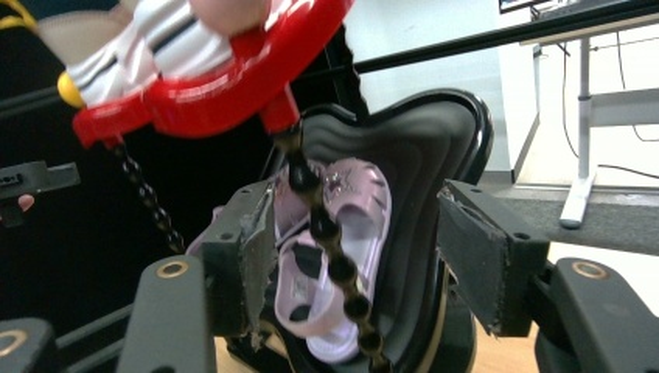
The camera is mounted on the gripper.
Distance of point [540, 221] from the lens?
Answer:
about 1.37m
Measure how far point [488, 17] and point [540, 221] are from each other.
Answer:
about 0.86m
So how far is point [647, 226] from point [471, 137]?
Answer:
about 1.35m
Farther one, point [488, 17] or point [655, 288]?
Answer:
point [488, 17]
distance camera point [583, 129]
Answer:
about 1.40m
How far from point [655, 288] is point [544, 190]?
Answer:
about 1.38m
what depth is point [471, 137] at
Answer:
about 0.30m
